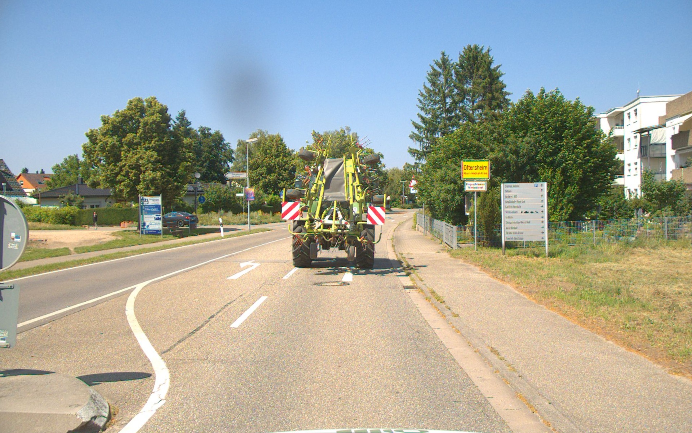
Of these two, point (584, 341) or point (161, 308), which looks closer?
point (584, 341)

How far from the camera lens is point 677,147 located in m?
47.0

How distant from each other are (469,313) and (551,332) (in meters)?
1.70

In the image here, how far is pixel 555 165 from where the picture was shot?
24.6m

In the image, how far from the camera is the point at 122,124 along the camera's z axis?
1702 inches

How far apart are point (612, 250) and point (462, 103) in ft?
164

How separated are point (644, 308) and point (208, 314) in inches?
255

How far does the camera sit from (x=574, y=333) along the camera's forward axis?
7193 mm

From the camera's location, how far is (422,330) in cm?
786

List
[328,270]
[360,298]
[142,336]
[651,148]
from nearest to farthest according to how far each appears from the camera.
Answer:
[142,336], [360,298], [328,270], [651,148]

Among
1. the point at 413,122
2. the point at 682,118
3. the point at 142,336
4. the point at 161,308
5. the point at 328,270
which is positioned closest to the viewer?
the point at 142,336

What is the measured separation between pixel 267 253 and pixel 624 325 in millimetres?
15736

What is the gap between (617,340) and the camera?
6.70m

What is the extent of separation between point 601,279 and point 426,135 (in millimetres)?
55976

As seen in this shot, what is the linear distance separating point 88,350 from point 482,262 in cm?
1157

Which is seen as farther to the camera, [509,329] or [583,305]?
[583,305]

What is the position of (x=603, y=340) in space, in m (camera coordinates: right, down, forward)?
(2.92, 1.40, 6.75)

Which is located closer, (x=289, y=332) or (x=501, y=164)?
(x=289, y=332)

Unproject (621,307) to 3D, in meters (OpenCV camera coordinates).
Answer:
(3.91, 1.30, 8.42)

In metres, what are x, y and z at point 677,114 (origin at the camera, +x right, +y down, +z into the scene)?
(27.06, -7.80, 48.39)

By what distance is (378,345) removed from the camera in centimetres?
696

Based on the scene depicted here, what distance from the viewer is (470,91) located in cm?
6495

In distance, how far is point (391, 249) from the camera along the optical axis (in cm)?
2466
